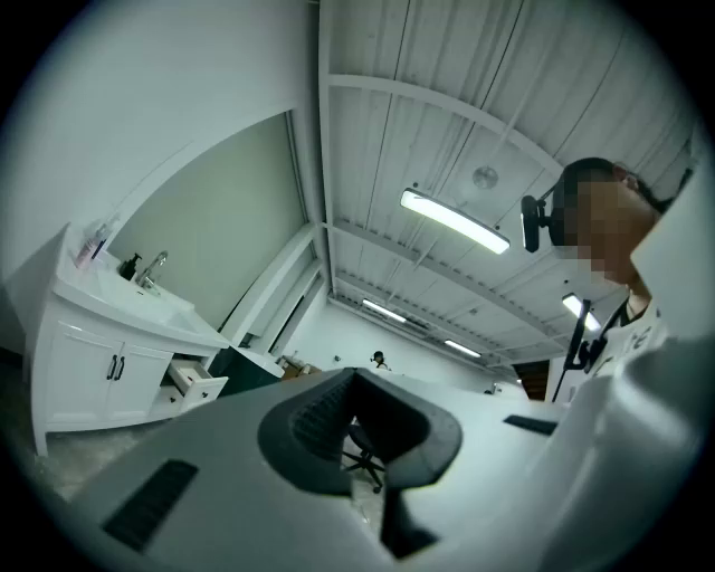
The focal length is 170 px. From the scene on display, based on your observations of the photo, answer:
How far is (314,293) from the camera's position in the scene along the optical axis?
150.95 inches

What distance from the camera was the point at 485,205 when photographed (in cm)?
136.5

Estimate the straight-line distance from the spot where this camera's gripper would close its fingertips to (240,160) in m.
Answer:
1.653

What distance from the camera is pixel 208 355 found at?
792 mm

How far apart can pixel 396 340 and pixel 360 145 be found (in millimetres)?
4546

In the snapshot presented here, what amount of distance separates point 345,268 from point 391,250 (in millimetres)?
1642

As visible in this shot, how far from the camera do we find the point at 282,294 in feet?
8.952

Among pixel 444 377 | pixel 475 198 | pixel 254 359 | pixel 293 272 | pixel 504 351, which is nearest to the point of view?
pixel 475 198

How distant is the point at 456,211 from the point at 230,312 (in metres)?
2.627

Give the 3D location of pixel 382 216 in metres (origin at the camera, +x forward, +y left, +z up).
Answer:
(2.148, -0.349, 0.940)

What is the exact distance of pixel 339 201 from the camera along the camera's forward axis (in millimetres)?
2239

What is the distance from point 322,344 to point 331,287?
161.0 cm

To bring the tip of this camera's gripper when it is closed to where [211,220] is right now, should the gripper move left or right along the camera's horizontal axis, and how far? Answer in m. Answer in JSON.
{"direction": "left", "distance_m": 1.156}

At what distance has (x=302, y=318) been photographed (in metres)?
3.588

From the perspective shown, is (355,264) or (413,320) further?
(413,320)

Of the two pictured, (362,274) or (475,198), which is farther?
(362,274)

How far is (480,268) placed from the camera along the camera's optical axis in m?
2.052

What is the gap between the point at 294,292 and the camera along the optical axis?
297.6 cm

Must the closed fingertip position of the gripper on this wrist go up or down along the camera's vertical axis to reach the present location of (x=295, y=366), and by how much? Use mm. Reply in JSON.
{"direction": "down", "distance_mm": 1589}

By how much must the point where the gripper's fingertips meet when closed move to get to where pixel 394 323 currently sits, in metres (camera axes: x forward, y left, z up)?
(4.423, -1.051, -0.986)

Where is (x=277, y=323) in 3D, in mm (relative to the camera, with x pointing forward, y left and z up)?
(2709, 1361, -646)

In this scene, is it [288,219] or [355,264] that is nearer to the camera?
[288,219]

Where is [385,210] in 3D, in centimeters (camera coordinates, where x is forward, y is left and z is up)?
(204.2, -37.7, 97.4)

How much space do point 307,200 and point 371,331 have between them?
3.788 metres

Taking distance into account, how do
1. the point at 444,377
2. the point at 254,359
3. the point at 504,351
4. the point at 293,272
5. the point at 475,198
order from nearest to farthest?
the point at 475,198 < the point at 254,359 < the point at 293,272 < the point at 504,351 < the point at 444,377

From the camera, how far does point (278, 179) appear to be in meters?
1.496

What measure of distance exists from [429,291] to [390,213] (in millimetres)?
1755
